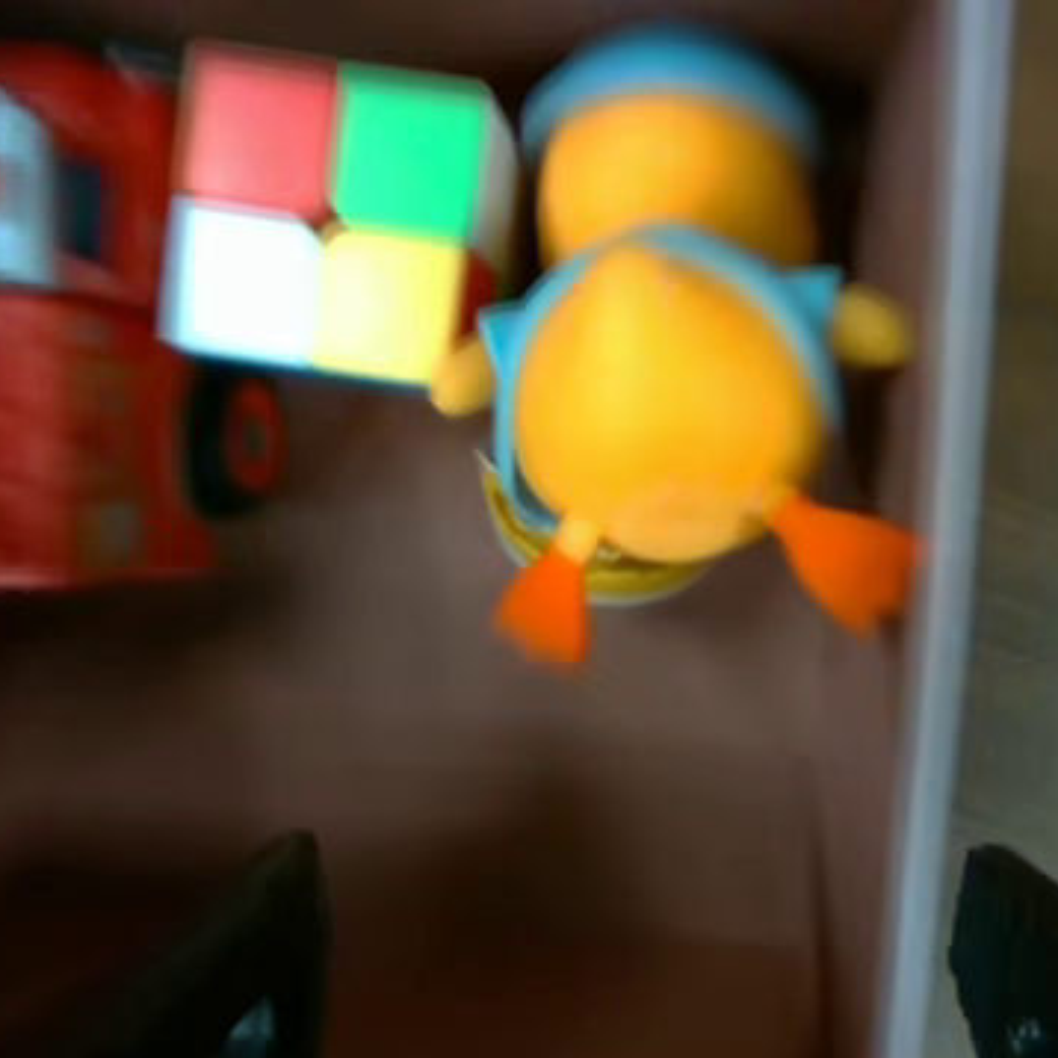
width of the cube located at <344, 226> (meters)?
My estimate is 0.055m.
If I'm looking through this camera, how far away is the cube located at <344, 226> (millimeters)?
Maybe 160mm.
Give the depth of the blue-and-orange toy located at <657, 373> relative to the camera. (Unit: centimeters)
Somewhere near 12.7cm.
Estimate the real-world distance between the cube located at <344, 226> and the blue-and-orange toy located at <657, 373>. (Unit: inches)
It comes to 2.7in.
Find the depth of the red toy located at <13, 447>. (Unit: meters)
About 0.151m.
